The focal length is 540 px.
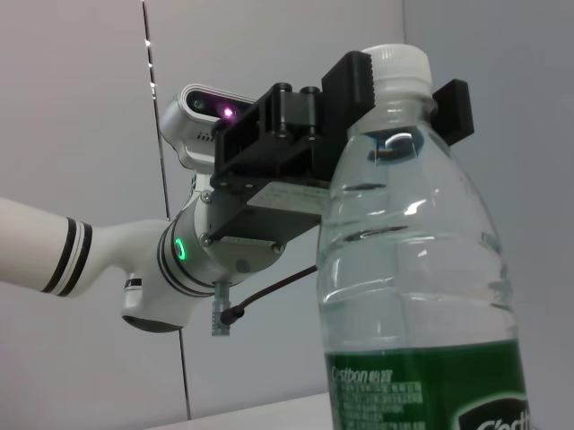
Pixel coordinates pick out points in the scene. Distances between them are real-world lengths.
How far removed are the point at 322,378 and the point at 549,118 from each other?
0.48 meters

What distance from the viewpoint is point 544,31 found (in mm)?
562

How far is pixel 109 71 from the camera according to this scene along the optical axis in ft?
2.30

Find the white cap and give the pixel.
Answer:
(394, 61)

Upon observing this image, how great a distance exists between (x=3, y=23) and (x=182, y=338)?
457 millimetres

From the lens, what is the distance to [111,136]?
704mm

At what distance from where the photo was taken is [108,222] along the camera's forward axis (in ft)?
2.33

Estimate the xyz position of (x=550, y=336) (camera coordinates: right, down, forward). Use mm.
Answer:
(281, 131, 599)

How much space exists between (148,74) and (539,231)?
51.3 cm

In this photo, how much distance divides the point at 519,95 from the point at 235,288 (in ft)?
1.43

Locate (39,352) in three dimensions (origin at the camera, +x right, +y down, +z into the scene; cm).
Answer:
(-32.1, 17.3, 69.6)

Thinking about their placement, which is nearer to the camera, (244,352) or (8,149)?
(8,149)

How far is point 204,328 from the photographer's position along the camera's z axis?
756 mm

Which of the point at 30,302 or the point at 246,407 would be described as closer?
the point at 30,302

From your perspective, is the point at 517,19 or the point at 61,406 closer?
the point at 517,19

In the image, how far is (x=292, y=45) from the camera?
2.520ft

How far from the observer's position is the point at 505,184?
64.2 centimetres

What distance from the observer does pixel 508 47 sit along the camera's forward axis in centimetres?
61.5
